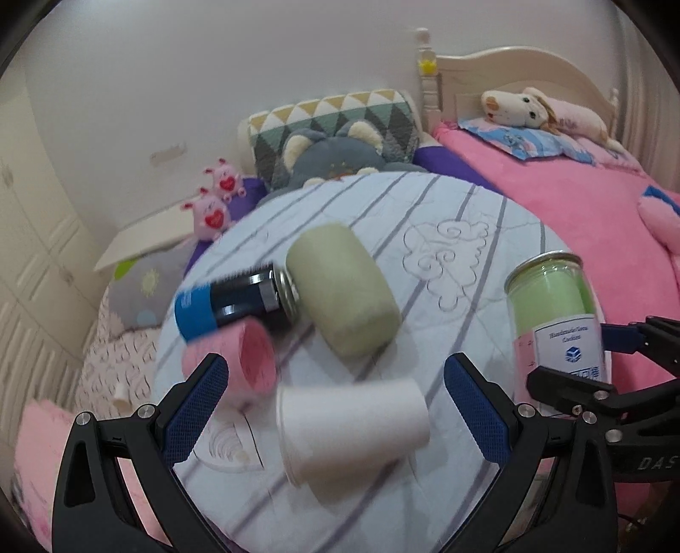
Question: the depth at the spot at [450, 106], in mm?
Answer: 952 millimetres.

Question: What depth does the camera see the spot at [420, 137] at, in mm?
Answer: 926 millimetres.

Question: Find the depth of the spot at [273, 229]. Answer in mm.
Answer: 385 millimetres.

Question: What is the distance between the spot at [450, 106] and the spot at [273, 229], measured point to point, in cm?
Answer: 112.9 centimetres.

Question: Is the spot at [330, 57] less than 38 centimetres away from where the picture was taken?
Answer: Nope.

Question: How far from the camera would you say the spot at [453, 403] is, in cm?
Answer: 17.6 centimetres.

